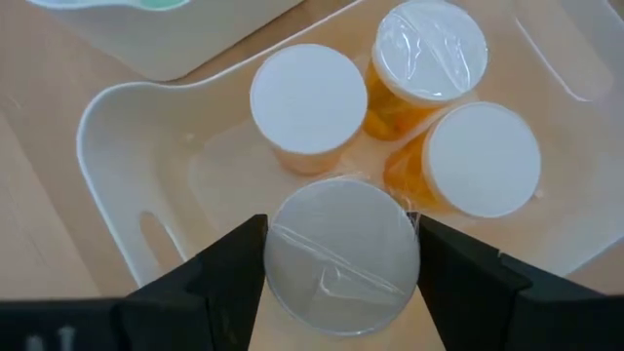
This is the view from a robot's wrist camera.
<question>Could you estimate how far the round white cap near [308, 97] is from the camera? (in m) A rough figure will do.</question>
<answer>0.12 meters</answer>
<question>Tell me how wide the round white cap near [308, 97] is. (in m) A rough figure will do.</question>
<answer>0.04 meters</answer>
